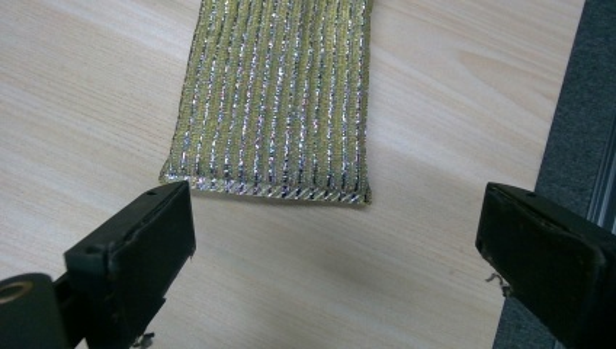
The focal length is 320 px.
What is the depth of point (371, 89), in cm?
16.2
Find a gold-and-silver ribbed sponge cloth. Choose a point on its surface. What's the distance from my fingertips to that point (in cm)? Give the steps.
Where the fingertips would meet: at (332, 192), depth ~ 11.2 cm
Gold-and-silver ribbed sponge cloth: at (270, 134), depth ~ 15.3 cm
Forward = object depth - fingertip depth = 15.3 - 11.2 = 4.1 cm
Right of the fingertips ~ -2.6 cm
Down from the fingertips ~ -2.6 cm
Straight-line distance = sqrt(forward**2 + right**2 + down**2) = sqrt(4.1**2 + (-2.6)**2 + (-2.6)**2) = 5.5 cm
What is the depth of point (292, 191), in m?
0.14
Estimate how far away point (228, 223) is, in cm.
14.5
